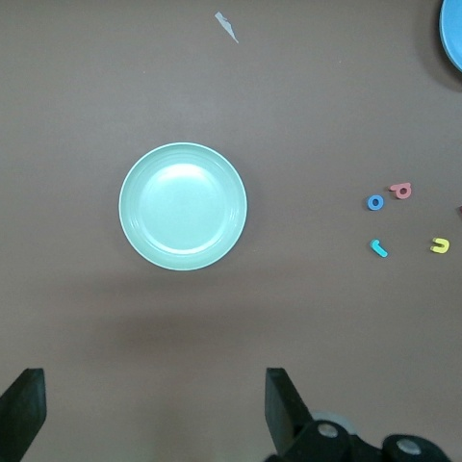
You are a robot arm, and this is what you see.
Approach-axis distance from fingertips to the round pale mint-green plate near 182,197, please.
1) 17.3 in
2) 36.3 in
1)

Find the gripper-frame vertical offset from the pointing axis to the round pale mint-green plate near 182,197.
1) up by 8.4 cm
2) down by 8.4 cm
1)

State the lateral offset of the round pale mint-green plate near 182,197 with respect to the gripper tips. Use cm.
right by 1.3 cm

